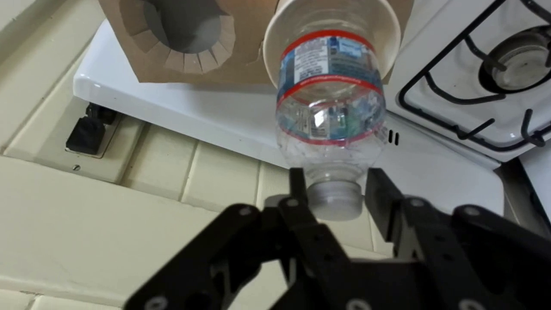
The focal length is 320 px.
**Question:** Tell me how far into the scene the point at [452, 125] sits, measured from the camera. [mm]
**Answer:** approximately 462 mm

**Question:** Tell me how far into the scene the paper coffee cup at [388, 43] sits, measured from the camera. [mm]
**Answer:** approximately 191 mm

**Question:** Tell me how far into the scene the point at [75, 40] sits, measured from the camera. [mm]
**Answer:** approximately 399 mm

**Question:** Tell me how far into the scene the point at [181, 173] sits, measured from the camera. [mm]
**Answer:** approximately 355 mm

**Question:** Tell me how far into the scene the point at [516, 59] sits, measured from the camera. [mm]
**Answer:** approximately 363 mm

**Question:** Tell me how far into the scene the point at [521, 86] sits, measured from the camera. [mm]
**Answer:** approximately 390 mm

